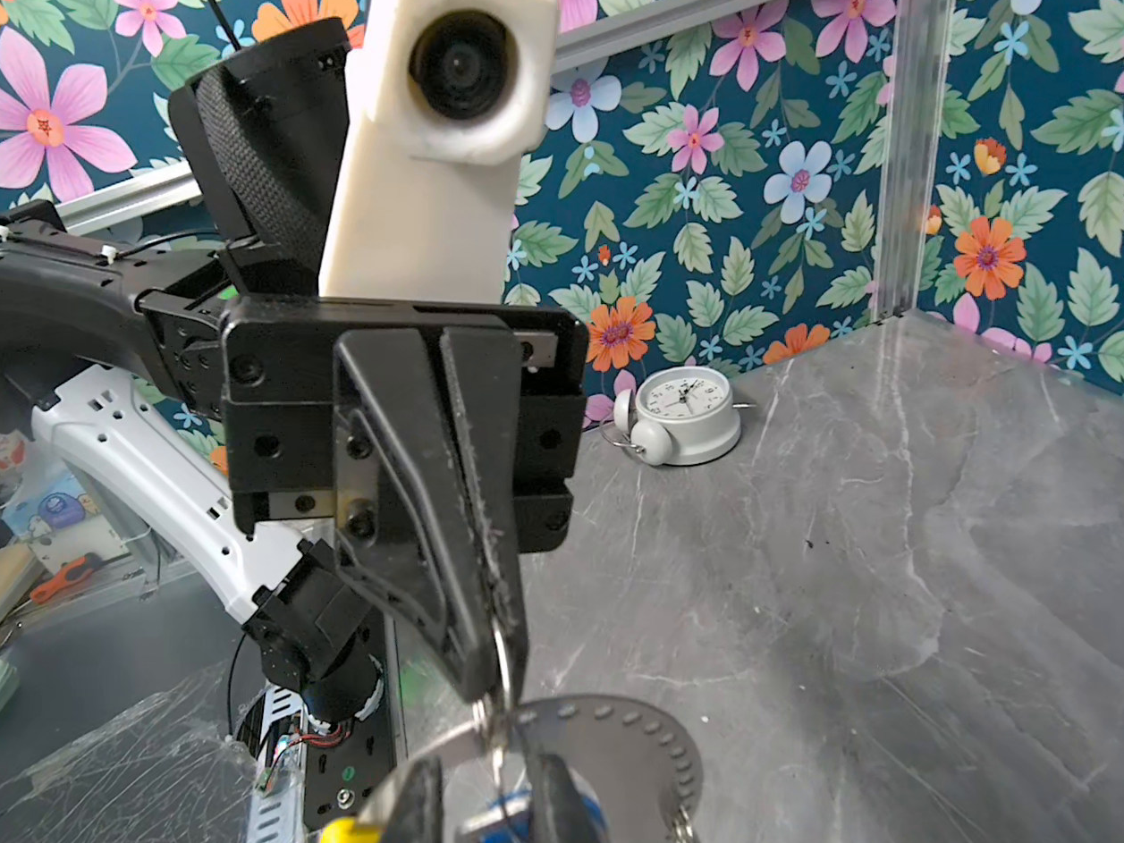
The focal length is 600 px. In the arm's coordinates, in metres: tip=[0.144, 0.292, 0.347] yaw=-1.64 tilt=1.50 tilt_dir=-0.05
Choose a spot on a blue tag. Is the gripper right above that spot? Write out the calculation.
Blue tag: at (498, 838)
Where the gripper would land: below the picture
Gap right in the picture: about 0.007 m
Gap up in the picture: about -0.016 m (measured in the arm's xy plane; from this camera angle, the point appears above the landing spot)
Picture right, in the arm's axes = (cos(yaw), sin(yaw)) = (cos(-1.64), sin(-1.64)) = (-0.069, -0.998)
Picture up, in the arm's axes = (-sin(yaw), cos(yaw)) = (0.998, -0.069)
Move = gap right * picture right + gap up * picture up = 0.007 * (-0.069, -0.998) + (-0.016) * (0.998, -0.069) = (-0.016, -0.006) m
New position = tip + move = (0.144, 0.292) + (-0.016, -0.006) = (0.128, 0.286) m
Distance to move = sqrt((-0.016)^2 + (-0.006)^2) = 0.017 m
Lined up (within 0.02 m)? 0.017 < 0.02, so yes
